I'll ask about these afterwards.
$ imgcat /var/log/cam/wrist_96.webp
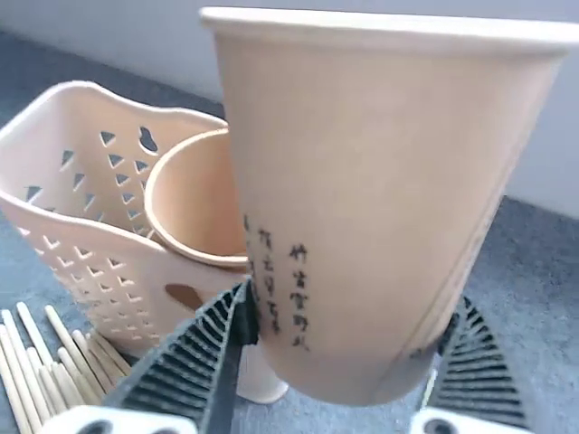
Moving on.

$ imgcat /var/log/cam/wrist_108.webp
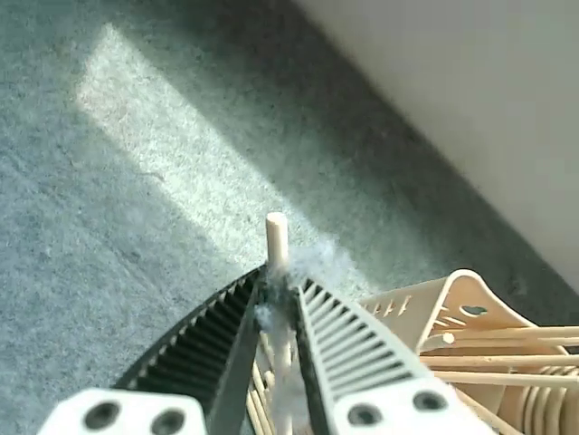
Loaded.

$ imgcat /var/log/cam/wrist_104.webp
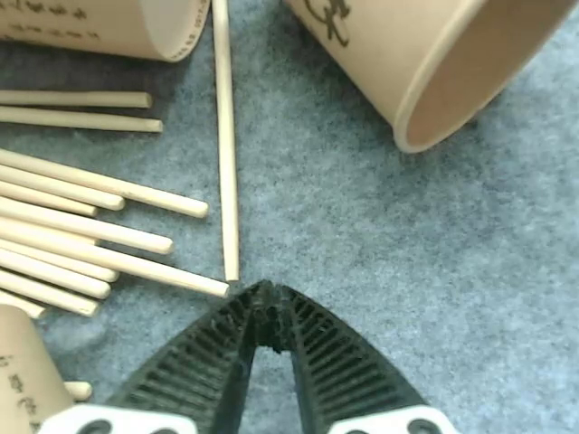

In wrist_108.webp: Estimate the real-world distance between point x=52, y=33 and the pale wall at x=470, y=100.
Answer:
14.8 inches
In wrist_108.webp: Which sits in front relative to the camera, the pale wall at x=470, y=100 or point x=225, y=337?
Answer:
point x=225, y=337
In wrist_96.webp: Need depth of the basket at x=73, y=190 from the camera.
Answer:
9.0 inches
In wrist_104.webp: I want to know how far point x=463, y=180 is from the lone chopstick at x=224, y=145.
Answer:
3.3 inches
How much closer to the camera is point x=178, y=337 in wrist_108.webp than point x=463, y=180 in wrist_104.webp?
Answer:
1.7 inches
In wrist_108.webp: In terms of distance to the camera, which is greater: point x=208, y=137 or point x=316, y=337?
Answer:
point x=208, y=137
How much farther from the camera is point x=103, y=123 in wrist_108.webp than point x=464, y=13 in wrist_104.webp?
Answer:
10.0 inches
